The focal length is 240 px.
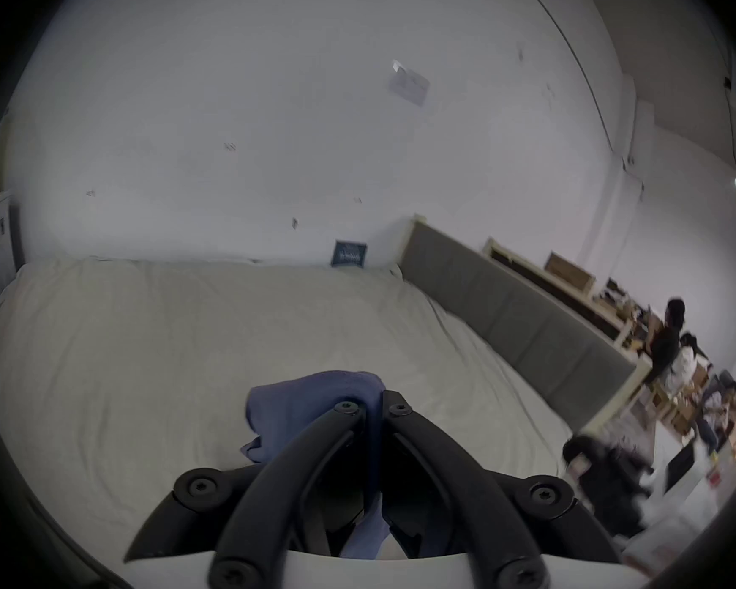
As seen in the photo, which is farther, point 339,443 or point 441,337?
point 441,337

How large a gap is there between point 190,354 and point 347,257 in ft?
2.692

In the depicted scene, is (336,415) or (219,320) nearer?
(336,415)

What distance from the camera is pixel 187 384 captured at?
418mm

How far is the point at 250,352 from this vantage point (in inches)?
22.28

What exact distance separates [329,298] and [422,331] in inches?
13.96

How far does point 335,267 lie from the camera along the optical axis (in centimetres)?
112.5

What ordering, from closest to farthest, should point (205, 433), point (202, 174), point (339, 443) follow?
point (339, 443), point (205, 433), point (202, 174)

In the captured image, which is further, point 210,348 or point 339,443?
point 210,348

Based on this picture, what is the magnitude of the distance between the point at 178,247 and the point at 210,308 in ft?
1.411

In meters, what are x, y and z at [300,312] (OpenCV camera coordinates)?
(-0.221, 0.060, 0.768)

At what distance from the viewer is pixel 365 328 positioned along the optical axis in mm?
771

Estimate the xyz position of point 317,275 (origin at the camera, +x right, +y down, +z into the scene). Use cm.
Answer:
(-21.4, -7.9, 101.1)

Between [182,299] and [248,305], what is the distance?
0.234 m

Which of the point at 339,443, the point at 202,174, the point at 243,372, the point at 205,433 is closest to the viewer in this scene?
the point at 339,443

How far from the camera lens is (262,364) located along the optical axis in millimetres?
546

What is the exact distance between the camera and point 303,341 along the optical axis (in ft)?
2.164

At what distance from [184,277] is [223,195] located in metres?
0.363

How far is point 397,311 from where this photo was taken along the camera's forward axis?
0.894 m

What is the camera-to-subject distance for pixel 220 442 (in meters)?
0.348

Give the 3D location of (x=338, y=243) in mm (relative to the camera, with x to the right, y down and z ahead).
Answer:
(-140, -238, 1101)

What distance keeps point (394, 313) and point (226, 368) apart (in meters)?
0.588

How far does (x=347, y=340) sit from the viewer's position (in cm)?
70.8
